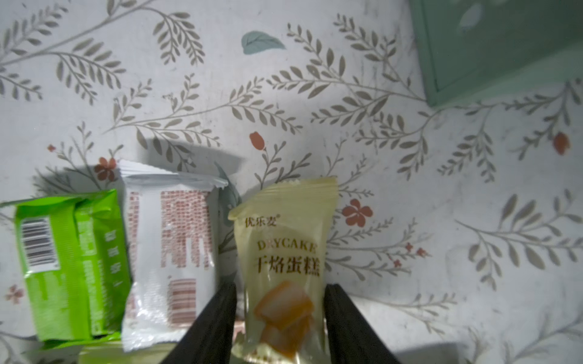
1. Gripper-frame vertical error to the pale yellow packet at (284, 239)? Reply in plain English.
The gripper should go 2.4 centimetres up.
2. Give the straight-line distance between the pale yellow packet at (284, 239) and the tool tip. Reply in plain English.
Roughly 2.5 centimetres.
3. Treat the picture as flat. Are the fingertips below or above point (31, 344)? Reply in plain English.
The fingertips appear above point (31, 344) in the picture.
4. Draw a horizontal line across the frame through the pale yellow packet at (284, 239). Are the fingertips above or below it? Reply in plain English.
The fingertips appear below the pale yellow packet at (284, 239) in the frame.
